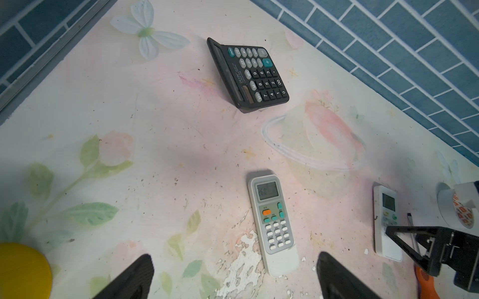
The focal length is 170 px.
Work out how far left or right the remote @ (270, 212) is from the claw. right by 60 millimetres
What's the depth to the remote @ (270, 212)? 257 millimetres
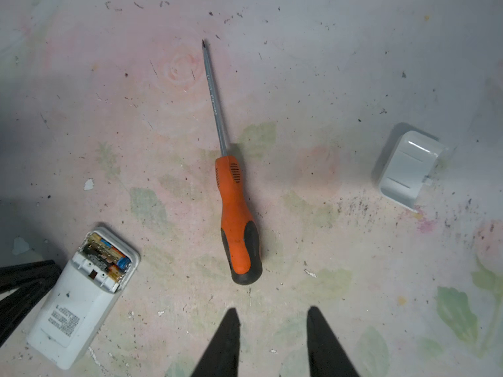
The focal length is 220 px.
Work out how far left or right the screwdriver @ (239, 232) is from the claw. left by 23 millimetres
What's the depth to the screwdriver @ (239, 232)? 179 millimetres
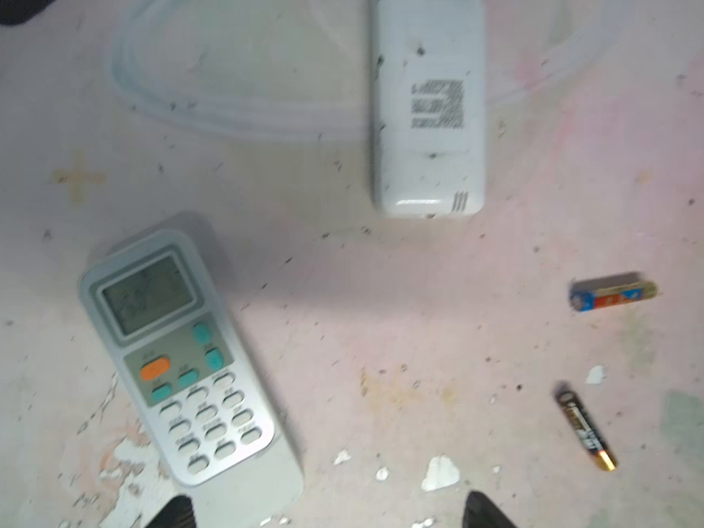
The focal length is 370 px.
Work out how far left or right the white remote control @ (151, 300) is from the claw. left by 77 millimetres
What's the depth to the white remote control @ (151, 300)? 168 millimetres
